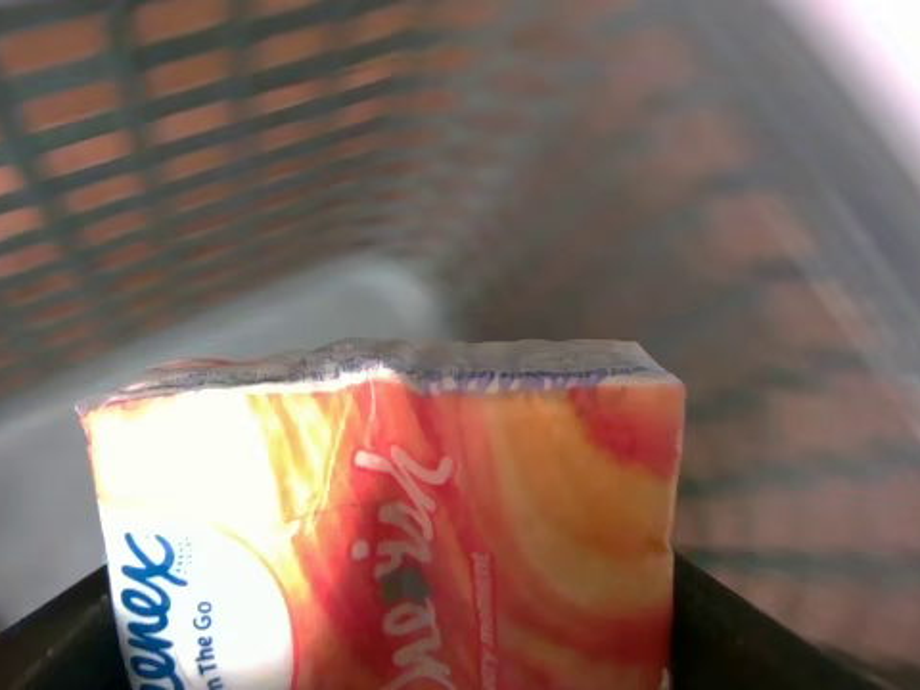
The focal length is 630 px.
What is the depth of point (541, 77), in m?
0.242
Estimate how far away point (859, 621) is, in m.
0.217
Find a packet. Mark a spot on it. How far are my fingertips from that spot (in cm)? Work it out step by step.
Where the fingertips would meet: at (388, 566), depth ≈ 9.5 cm
Packet: at (384, 501), depth ≈ 6.3 cm
Forward = object depth − fingertip depth = 6.3 − 9.5 = -3.2 cm
Right of the fingertips ≈ 0.0 cm
Down from the fingertips ≈ -1.8 cm
Total distance = √(forward² + right² + down²) = √((-3.2)² + 0.0² + (-1.8)²) = 3.7 cm
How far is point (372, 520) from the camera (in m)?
0.064
